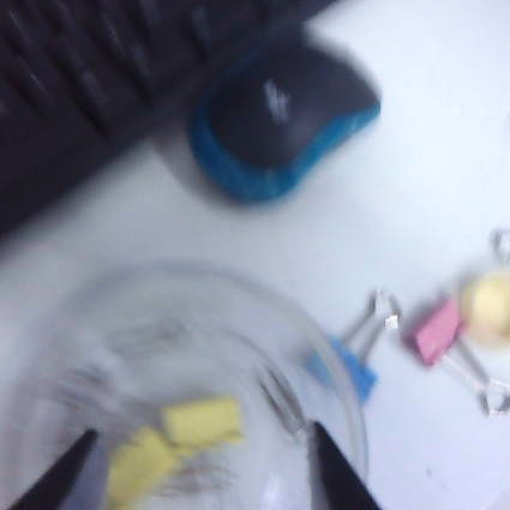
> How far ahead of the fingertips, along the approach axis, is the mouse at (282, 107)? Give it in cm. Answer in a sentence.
The fingertips would draw level with the mouse at (282, 107) after a forward move of 14.5 centimetres.
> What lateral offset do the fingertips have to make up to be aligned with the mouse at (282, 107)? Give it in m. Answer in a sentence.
Taken left-right from the claw, the mouse at (282, 107) is located 0.017 metres to the right.
